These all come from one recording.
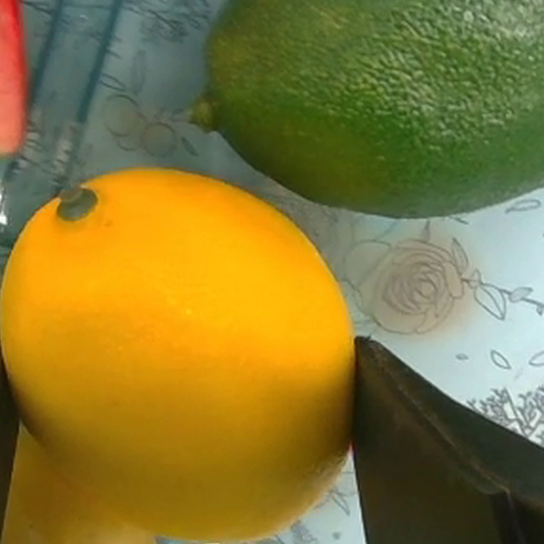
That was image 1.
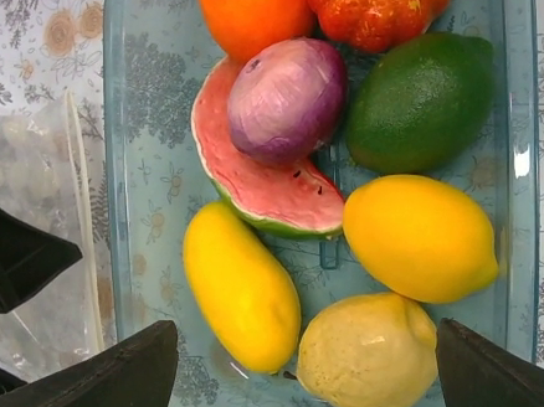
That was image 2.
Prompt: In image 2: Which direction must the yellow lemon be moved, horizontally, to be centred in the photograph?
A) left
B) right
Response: A

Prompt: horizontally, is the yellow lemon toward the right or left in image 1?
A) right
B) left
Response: B

